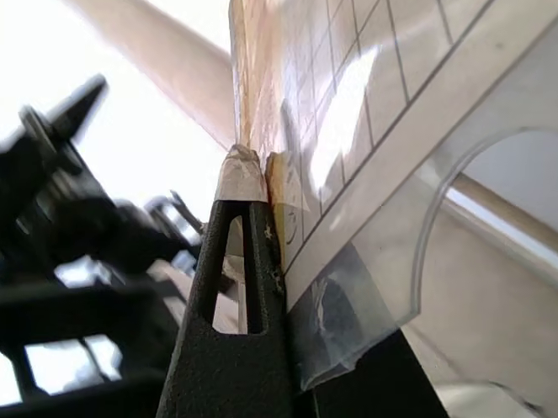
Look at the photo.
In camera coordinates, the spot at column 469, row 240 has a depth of 5.1 feet.
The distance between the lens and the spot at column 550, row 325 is 4.4 feet.
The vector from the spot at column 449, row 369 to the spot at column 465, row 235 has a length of 1.2 feet.
